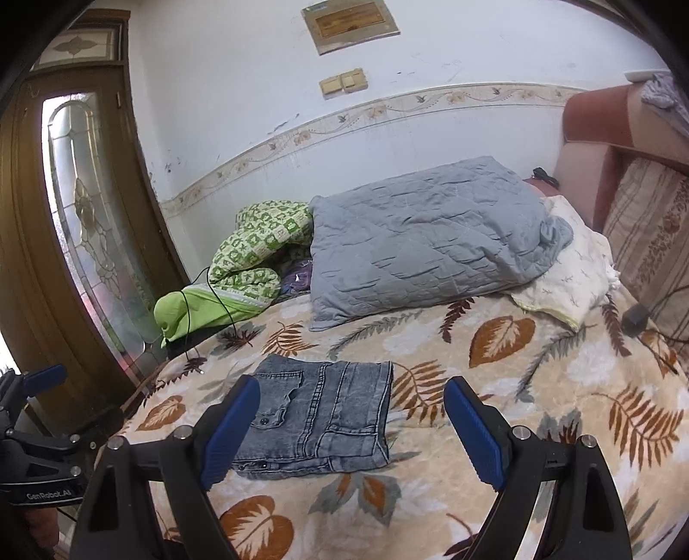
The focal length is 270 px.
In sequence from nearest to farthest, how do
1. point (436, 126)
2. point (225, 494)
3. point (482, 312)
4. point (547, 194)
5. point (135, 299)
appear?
point (225, 494) < point (482, 312) < point (547, 194) < point (436, 126) < point (135, 299)

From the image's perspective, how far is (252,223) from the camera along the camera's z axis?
2.839 ft

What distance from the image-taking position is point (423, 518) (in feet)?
0.702

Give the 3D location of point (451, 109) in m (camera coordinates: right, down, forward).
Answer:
(0.372, -0.708, 0.720)

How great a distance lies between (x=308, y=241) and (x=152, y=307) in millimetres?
861

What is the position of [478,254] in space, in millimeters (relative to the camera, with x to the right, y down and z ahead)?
(269, -103, 500)

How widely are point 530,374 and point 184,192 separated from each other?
5.030 feet

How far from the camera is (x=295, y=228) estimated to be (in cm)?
77.7

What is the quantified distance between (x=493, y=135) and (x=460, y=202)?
0.494 meters

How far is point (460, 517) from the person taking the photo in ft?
0.658

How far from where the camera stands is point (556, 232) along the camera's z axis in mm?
420

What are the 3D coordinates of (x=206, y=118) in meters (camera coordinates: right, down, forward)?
(-0.669, -0.870, 0.882)

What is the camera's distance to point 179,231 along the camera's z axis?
3.835ft

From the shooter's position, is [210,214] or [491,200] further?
[210,214]

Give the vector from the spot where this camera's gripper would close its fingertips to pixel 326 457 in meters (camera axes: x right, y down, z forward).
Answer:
(-0.030, 0.156, 0.164)

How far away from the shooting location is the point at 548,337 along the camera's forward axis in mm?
386

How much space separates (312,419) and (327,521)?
0.481 ft

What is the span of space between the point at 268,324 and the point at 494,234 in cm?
63.3

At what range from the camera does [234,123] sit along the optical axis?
887 mm

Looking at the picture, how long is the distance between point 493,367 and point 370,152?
843mm

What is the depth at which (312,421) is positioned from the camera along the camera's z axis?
341 mm

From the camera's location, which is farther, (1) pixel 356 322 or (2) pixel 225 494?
(1) pixel 356 322

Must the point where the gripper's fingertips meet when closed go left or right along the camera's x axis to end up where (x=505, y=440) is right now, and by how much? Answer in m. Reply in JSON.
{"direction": "right", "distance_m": 0.052}

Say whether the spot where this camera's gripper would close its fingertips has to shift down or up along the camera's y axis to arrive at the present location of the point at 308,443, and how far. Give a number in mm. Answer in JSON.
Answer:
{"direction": "down", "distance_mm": 136}

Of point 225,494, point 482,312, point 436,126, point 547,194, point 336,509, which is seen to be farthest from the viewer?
point 436,126

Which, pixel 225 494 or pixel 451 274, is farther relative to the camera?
pixel 451 274

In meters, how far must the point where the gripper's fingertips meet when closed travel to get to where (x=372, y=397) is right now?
0.245
